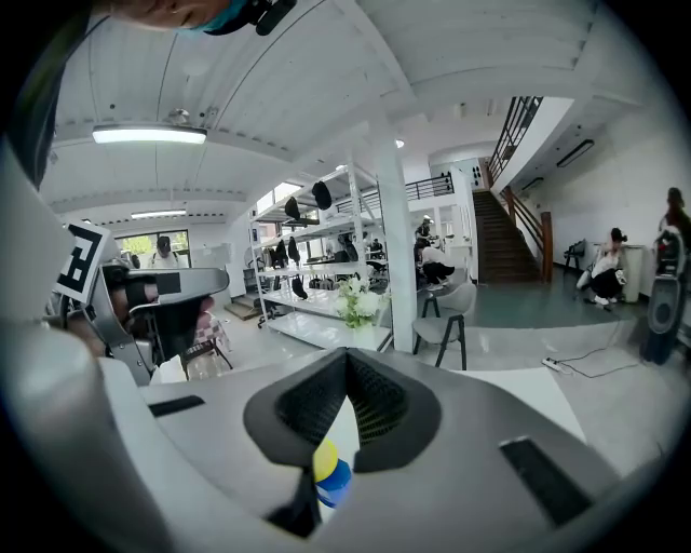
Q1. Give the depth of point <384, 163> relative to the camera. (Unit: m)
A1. 1.47 m

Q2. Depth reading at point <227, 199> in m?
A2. 3.21 m

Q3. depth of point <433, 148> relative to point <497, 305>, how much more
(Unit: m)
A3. 2.25 m

